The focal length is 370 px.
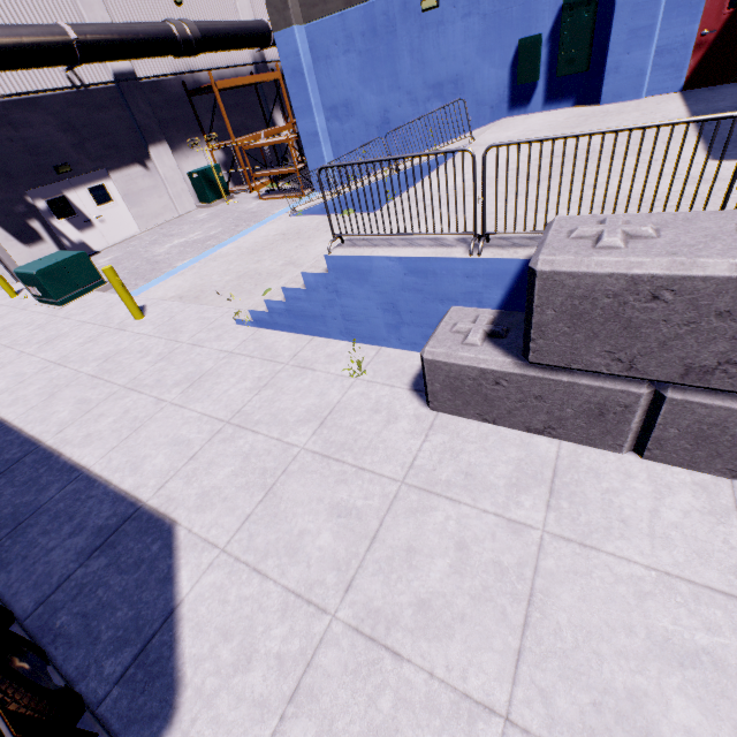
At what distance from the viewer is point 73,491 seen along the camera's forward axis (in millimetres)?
4344

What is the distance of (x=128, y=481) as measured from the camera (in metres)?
4.29

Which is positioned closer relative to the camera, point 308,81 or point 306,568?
point 306,568

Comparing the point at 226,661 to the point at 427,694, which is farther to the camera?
the point at 226,661

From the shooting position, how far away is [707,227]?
2561 mm

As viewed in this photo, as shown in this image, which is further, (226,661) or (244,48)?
(244,48)

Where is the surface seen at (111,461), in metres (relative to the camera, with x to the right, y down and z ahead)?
(-3.23, 1.16, 4.62)

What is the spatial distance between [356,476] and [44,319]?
9.99 meters

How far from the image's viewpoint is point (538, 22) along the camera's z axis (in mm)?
9641

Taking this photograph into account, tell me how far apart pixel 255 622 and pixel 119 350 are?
6.16 meters

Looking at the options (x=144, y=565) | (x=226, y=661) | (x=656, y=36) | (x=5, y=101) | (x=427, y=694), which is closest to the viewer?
(x=427, y=694)

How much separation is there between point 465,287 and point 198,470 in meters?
3.70

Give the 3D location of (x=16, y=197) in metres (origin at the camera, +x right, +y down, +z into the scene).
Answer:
(-11.92, -5.79, 12.48)

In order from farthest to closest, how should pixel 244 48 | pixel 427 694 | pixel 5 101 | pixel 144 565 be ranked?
pixel 244 48, pixel 5 101, pixel 144 565, pixel 427 694

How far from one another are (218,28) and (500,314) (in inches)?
793

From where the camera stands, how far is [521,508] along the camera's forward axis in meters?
3.15

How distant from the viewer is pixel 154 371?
20.2 ft

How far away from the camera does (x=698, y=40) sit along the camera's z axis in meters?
8.48

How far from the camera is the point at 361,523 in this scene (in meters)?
3.32

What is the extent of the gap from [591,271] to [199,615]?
396 cm

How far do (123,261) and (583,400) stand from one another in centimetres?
1459

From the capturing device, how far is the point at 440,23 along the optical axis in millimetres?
10586

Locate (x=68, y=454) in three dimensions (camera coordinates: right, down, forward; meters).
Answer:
(-3.98, 1.14, 4.89)
